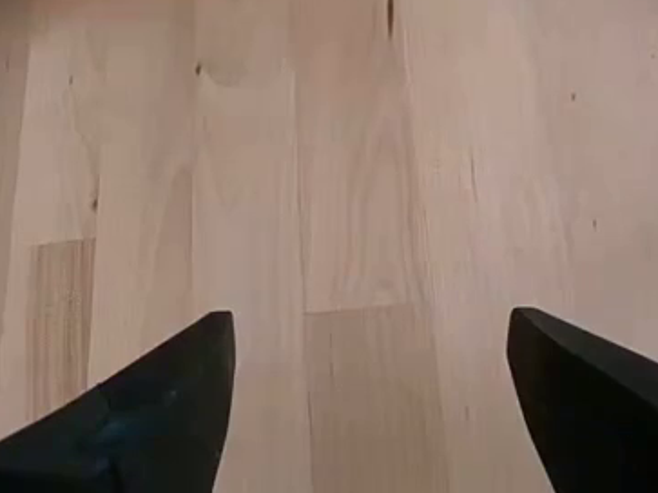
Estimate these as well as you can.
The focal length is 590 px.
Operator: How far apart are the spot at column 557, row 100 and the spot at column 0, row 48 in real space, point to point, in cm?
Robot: 27.8
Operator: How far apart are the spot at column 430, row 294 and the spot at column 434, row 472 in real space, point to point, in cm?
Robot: 5.9
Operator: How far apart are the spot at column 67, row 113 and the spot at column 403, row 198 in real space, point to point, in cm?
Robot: 17.1
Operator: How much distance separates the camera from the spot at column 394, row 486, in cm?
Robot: 19.7
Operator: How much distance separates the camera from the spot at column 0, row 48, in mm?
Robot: 304
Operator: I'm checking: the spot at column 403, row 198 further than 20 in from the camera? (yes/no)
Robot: no
